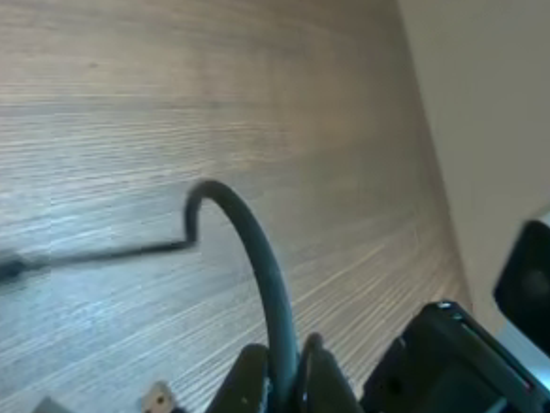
[request] Would you say point (174, 42) or point (402, 180) is farther from the camera?
[reply] point (402, 180)
[request] Would you say point (407, 131) or point (420, 347) is farther from the camera?
[reply] point (407, 131)
[request] Would you say point (524, 276) or point (115, 2) is farther from the camera?
[reply] point (115, 2)
[request] depth of point (40, 383)
Answer in cm. Number only.
[reply] 30.6
[request] how far is point (402, 180) from point (420, 347) in real life
Answer in cm. Number only.
[reply] 59.9
